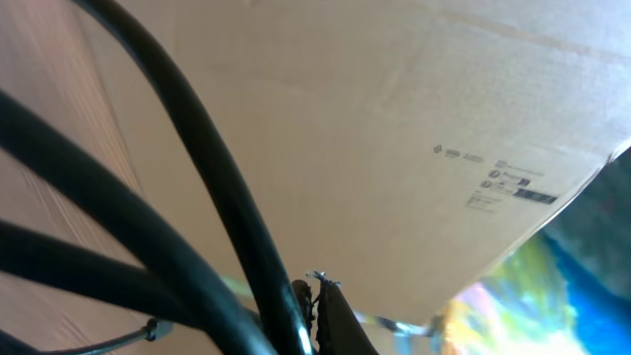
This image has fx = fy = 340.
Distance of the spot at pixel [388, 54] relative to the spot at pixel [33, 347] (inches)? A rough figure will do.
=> 25
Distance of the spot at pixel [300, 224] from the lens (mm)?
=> 687
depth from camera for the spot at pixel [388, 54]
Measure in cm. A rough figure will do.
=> 40
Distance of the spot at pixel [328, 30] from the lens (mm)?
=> 394
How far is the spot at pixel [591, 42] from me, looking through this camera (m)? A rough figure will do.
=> 0.35
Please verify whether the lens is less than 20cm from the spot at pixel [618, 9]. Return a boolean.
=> False
